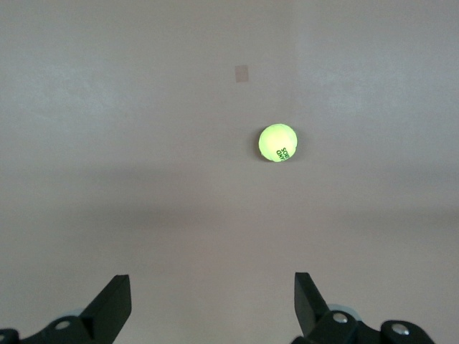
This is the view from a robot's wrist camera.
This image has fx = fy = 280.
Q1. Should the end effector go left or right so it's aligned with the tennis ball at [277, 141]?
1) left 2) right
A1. 2

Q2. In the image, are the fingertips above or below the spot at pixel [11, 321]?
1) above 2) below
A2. 1

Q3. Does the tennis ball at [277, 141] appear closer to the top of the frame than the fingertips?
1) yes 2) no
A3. 1

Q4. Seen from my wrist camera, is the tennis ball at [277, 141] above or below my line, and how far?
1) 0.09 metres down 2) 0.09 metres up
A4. 2

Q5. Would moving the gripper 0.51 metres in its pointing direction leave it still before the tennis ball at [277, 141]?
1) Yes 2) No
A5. 2

